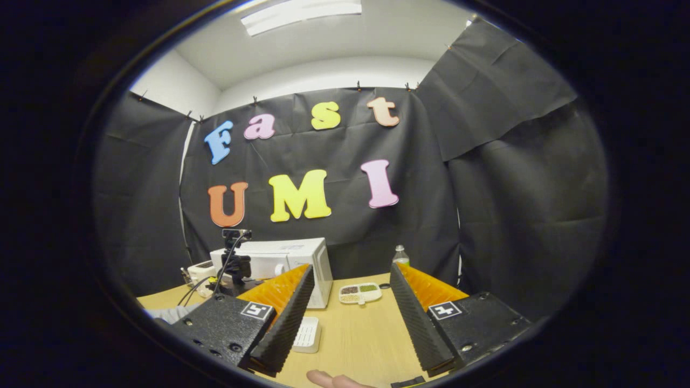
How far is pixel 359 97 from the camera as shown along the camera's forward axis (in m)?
1.02

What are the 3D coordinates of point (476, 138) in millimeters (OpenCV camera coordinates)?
(590, -309, 573)

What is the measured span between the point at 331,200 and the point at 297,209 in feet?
0.65

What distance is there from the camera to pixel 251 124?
0.96 metres

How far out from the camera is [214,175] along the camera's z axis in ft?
2.78

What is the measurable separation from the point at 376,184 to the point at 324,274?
0.58 meters

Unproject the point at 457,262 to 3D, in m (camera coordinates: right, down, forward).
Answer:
(0.654, 0.437, 0.798)

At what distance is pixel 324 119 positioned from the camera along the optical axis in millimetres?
994

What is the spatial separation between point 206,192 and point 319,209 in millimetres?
752

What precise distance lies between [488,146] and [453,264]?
2.464 feet

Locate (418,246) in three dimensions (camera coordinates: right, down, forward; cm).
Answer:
(39.1, 30.2, 86.1)

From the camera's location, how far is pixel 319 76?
120.0 cm

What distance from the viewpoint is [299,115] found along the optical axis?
0.99m

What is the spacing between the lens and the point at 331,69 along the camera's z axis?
1240mm

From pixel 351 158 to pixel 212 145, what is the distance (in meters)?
0.98

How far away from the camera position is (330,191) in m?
0.93

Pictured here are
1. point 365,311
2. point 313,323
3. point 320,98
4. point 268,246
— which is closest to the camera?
point 313,323

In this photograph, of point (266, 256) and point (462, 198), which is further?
point (462, 198)

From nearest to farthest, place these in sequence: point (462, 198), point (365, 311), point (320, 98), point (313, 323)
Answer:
point (313, 323) → point (365, 311) → point (462, 198) → point (320, 98)

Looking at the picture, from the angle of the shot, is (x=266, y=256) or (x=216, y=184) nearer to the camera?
(x=266, y=256)

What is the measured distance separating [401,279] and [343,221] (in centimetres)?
78.6

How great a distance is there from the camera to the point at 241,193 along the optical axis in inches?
34.88

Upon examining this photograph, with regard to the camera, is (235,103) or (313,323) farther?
(235,103)
